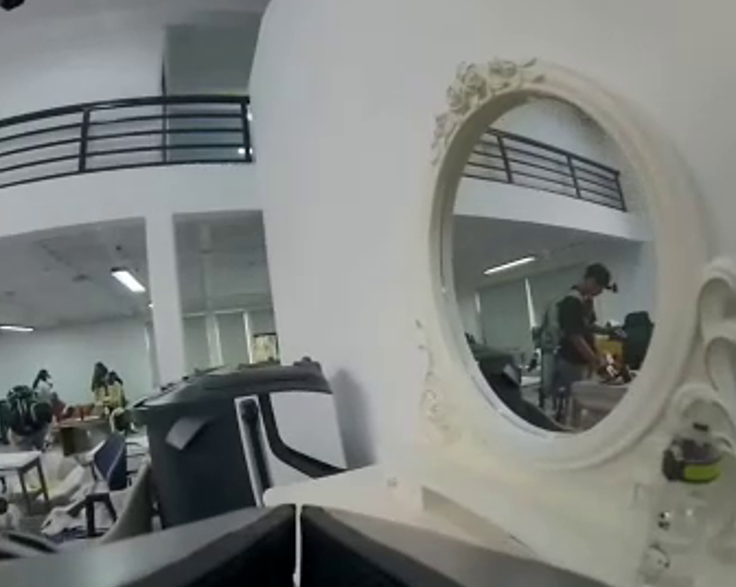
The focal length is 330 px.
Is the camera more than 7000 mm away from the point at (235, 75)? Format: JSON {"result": false}
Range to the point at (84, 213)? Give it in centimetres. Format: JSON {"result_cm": 212.3}
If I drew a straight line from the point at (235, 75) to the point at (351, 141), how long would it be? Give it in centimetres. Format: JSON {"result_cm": 354.7}
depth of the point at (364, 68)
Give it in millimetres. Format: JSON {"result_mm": 985}
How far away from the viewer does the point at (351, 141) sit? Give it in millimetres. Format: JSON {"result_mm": 1125}
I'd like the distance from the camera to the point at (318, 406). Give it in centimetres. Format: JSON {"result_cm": 108.4}
